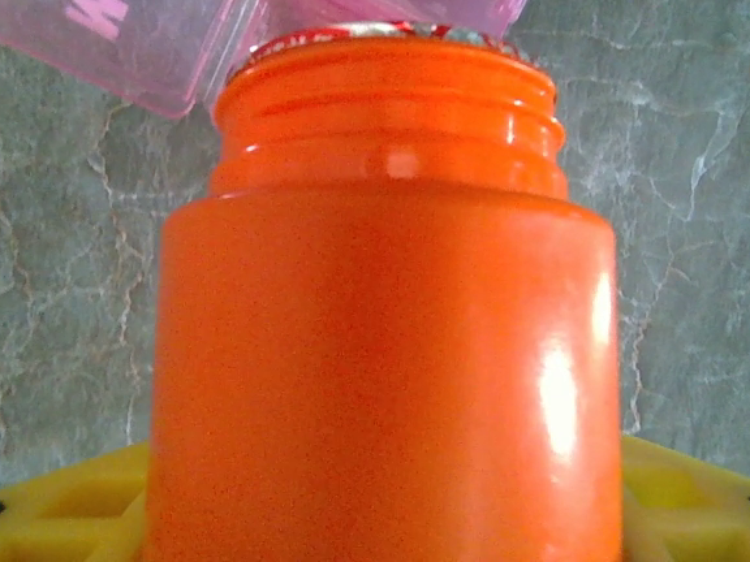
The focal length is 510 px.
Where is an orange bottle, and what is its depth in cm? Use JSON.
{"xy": [388, 376], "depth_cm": 4.9}
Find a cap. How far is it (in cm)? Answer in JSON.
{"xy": [151, 18], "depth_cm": 10.1}
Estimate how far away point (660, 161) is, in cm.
11.3
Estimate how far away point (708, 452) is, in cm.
12.3
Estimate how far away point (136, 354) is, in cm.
10.9
